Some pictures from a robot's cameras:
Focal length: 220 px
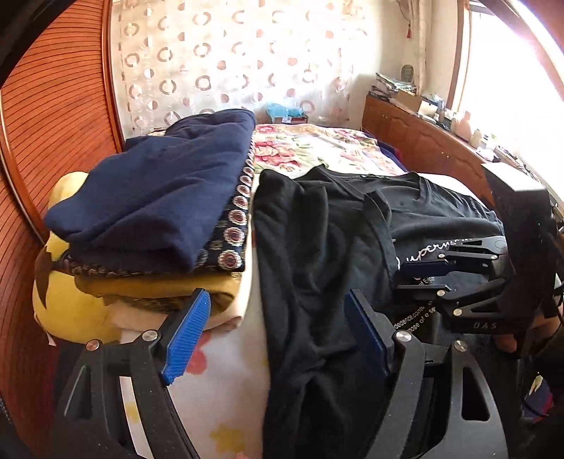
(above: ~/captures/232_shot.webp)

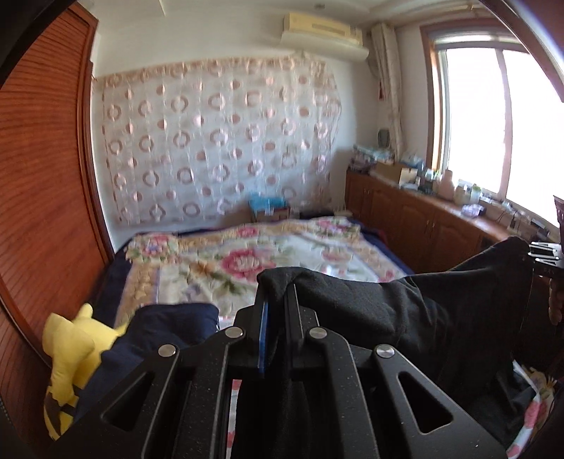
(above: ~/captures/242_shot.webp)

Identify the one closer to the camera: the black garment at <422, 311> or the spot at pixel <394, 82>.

That would be the black garment at <422, 311>.

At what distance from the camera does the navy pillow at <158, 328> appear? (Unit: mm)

239 mm.

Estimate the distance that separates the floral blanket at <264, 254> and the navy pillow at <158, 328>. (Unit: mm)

Best guess: 823 mm.

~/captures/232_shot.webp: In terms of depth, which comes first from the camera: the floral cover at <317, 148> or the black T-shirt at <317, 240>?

The black T-shirt is the nearer one.

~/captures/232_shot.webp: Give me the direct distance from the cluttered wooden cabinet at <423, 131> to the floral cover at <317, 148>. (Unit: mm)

Looks like 962 mm.

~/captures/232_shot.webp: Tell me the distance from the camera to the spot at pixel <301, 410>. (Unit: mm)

Around 115 mm.

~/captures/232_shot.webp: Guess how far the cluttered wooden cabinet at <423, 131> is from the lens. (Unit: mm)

It's roughly 1205 mm from the lens.

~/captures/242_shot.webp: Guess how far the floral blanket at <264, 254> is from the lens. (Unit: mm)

Estimated at 1055 mm.

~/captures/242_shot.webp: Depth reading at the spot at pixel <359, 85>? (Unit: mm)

Roughly 1687 mm from the viewpoint.

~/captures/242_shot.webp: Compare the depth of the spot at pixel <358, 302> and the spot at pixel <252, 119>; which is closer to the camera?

Should be the spot at pixel <358, 302>.

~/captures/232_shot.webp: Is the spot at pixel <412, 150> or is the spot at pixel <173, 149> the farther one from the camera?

The spot at pixel <412, 150>, I'd say.

